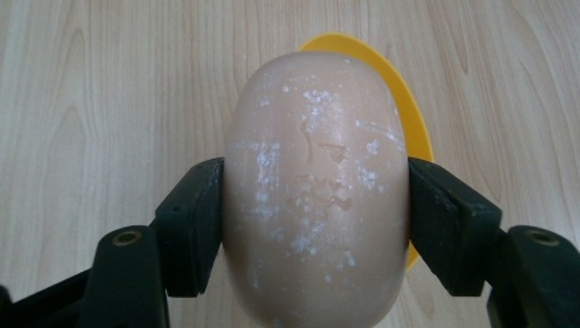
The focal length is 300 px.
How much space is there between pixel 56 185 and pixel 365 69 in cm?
19.9

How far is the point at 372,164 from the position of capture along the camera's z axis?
0.259 ft

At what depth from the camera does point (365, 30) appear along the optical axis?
9.12 inches

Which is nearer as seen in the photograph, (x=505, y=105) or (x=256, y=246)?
(x=256, y=246)

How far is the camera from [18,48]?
0.205 meters

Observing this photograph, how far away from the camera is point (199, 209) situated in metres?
0.070

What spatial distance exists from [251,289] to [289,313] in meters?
0.012

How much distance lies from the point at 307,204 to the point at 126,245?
0.041m

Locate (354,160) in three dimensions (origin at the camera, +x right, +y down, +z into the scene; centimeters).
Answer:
(1.7, -0.1, 7.7)

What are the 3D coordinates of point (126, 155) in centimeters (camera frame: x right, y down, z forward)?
(-10.6, -0.6, 19.3)

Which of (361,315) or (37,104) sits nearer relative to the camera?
(361,315)

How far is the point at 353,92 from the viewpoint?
84 millimetres

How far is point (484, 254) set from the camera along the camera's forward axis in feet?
0.222

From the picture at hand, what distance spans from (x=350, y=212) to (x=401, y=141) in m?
0.029

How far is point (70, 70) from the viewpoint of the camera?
0.204m

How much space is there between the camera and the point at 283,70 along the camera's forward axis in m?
0.087

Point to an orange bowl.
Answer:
(412,115)

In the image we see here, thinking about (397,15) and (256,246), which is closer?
(256,246)
